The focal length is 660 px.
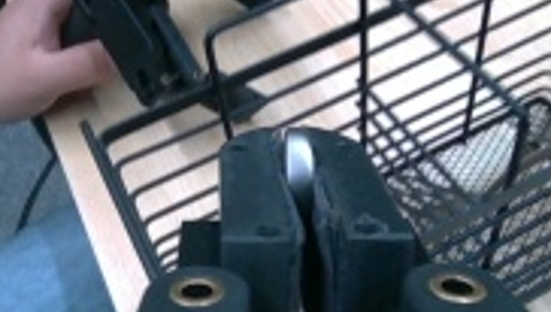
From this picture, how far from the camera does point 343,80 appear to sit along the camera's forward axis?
0.386 metres

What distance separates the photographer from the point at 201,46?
1.364 ft

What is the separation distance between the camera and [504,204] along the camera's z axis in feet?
0.604

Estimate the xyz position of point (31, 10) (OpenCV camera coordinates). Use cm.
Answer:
(-13.6, -8.1, 35.7)

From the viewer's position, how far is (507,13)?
0.399m

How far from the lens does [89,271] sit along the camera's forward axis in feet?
1.251

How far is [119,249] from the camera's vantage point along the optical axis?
324 mm

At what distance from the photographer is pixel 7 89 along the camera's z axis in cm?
35.7

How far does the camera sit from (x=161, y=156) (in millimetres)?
361

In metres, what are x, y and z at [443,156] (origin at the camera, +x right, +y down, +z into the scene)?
(0.083, 0.000, 0.335)

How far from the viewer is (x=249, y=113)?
0.367 metres

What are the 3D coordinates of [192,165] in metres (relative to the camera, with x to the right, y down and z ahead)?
(-0.045, 0.005, 0.347)
